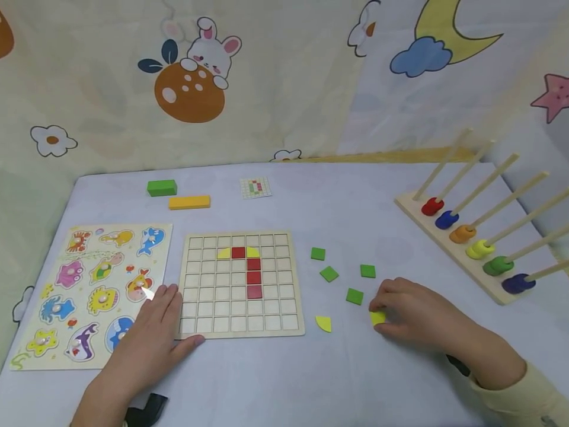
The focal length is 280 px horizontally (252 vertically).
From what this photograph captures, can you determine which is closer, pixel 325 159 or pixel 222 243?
pixel 222 243

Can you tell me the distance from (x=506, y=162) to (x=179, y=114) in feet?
1.85

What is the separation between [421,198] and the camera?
2.081 feet

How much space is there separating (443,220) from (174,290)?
1.772 ft

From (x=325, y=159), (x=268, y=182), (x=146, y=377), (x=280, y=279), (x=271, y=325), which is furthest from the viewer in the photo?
(x=325, y=159)

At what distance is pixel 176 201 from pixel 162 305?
0.26m

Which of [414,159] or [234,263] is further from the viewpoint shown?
[414,159]

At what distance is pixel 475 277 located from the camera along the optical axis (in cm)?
54.0

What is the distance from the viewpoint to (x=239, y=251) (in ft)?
1.80

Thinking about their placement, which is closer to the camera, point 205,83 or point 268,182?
point 205,83

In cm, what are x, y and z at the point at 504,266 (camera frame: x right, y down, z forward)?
(36.9, 10.0, 51.6)

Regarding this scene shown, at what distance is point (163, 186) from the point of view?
0.61 m

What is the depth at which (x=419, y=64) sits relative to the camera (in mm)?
555

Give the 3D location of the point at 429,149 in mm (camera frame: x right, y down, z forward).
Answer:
(374, -184, 770)

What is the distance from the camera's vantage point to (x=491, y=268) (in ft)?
1.74

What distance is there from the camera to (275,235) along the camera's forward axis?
0.57 meters

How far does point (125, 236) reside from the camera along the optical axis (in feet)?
1.79

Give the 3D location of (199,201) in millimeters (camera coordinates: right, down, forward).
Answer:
(-194, -30, 610)

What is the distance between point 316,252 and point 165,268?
0.30 meters

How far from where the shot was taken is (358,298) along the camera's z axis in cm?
50.8

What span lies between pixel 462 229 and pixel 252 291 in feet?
1.34

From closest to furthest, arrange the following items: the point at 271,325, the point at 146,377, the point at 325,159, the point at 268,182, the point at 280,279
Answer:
the point at 146,377 < the point at 271,325 < the point at 280,279 < the point at 268,182 < the point at 325,159

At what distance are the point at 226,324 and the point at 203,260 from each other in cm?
13.9
